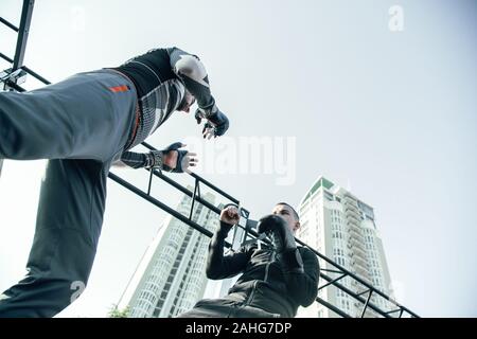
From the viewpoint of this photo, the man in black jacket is 2.0 metres away.
